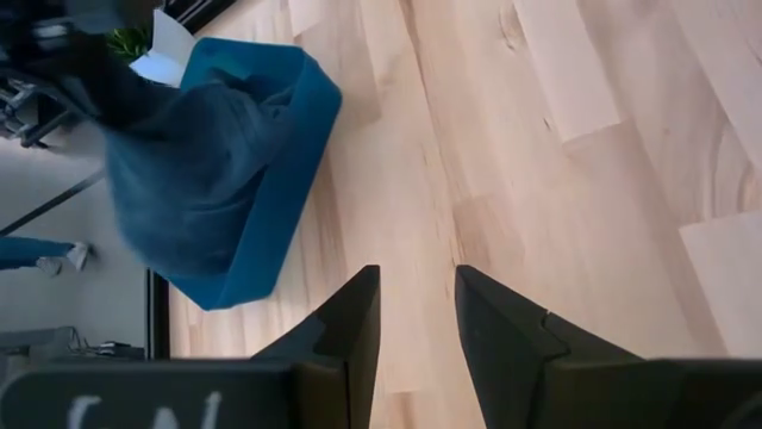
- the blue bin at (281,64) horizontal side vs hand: left
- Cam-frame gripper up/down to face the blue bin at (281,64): up
